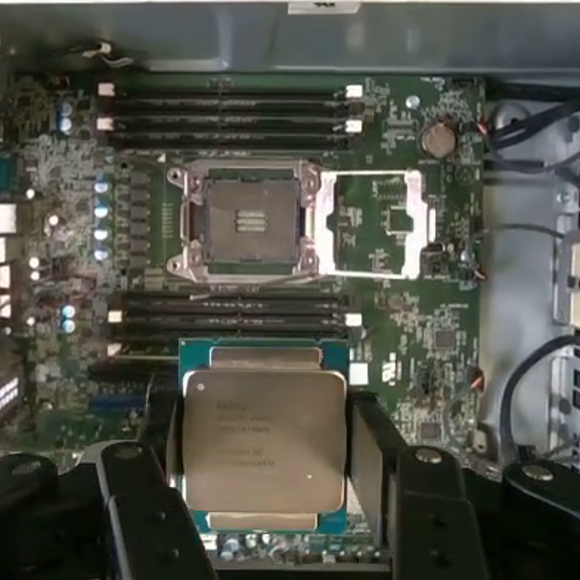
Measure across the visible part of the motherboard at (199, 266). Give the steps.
Real size ~ 28.5 cm
Endpoints: (15, 269), (479, 262)
Size in pixels = sqrt((479 - 15)**2 + (269 - 262)**2) = 464 px
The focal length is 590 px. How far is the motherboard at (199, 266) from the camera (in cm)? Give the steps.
Distance = focal length * real size / size in pixels = 590 * 28.5 / 464 = 36.2 cm
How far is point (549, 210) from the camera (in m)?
0.37
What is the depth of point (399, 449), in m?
0.12
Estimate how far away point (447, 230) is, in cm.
36.1
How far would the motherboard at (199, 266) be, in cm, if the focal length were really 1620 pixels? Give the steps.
Distance = focal length * real size / size in pixels = 1620 * 28.5 / 464 = 99.5 cm
